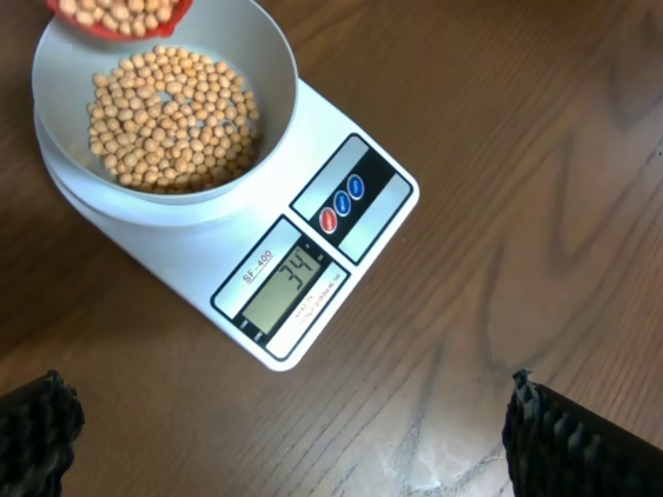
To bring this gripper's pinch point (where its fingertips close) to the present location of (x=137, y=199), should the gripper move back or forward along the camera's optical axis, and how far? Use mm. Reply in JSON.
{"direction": "forward", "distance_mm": 121}

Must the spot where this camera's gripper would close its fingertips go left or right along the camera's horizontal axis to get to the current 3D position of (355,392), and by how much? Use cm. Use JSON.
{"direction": "right", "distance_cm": 2.2}

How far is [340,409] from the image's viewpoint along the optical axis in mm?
270

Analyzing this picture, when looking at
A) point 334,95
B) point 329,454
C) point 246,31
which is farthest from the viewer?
point 334,95

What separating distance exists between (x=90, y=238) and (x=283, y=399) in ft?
0.491

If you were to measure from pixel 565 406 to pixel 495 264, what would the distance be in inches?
9.67

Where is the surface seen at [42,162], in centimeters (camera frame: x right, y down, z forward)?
(-17.6, -5.3, 25.9)

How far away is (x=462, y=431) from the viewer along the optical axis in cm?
28.5

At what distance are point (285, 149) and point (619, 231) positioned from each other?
260 millimetres

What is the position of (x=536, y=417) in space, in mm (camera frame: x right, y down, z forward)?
(40, 33, 91)

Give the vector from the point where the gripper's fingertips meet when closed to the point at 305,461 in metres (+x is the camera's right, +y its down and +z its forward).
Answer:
(-0.007, 0.089, 0.163)

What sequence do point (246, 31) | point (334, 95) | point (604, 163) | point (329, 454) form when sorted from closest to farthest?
point (246, 31), point (329, 454), point (334, 95), point (604, 163)

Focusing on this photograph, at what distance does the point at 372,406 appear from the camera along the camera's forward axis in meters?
0.275

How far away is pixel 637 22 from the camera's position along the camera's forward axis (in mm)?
411

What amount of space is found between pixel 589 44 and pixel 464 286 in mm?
247

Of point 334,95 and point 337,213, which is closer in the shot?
point 337,213

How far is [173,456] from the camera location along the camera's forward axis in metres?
0.241

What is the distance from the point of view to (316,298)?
0.872ft

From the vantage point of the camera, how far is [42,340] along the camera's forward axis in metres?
0.237

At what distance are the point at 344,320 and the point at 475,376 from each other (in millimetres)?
93

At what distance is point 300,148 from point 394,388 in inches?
6.29

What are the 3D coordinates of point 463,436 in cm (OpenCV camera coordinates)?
(8.1, 11.7, 28.4)

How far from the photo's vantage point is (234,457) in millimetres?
249

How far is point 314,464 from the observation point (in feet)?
0.848

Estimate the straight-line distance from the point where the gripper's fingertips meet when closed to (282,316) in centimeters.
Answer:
16.3

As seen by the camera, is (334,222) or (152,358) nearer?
(152,358)
